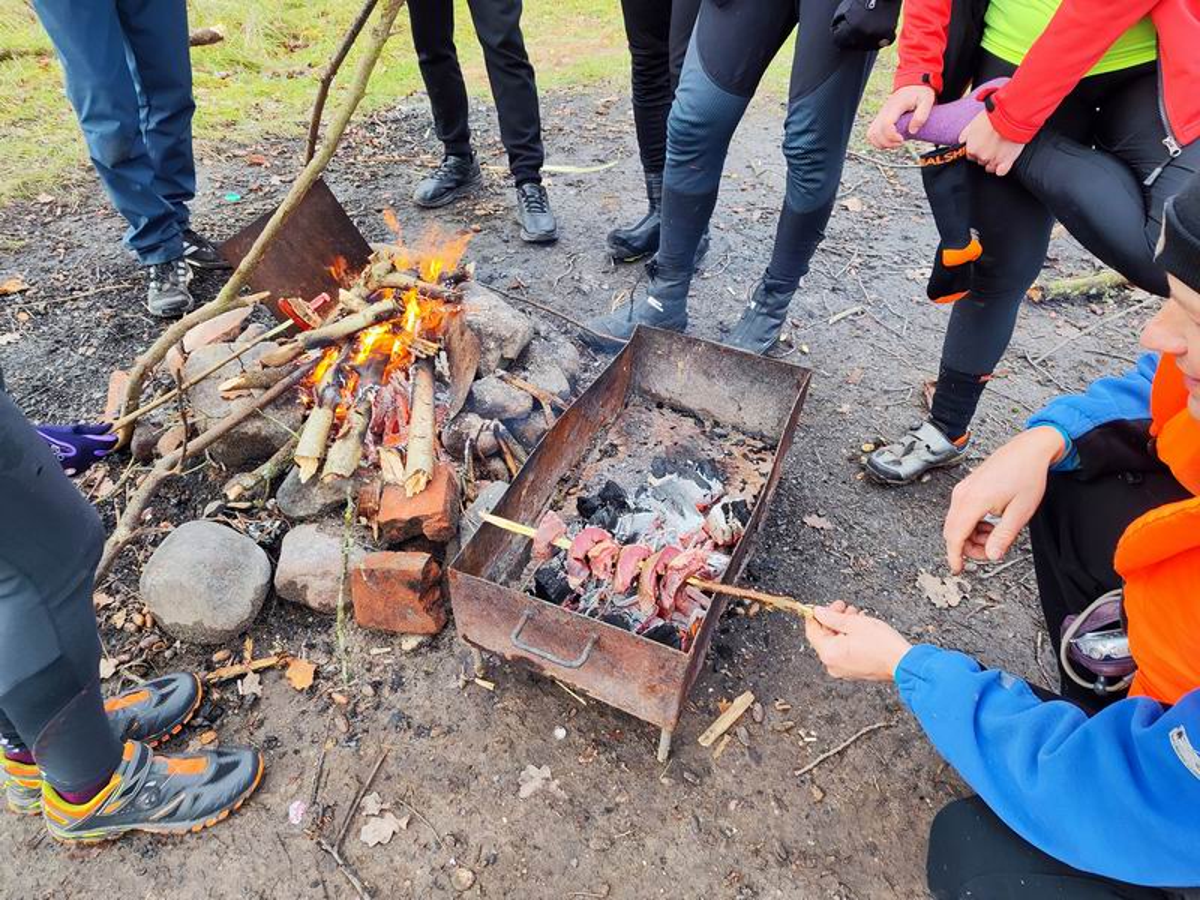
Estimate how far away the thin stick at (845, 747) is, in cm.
236.6
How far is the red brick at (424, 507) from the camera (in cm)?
263.9
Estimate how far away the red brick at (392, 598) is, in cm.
255.1
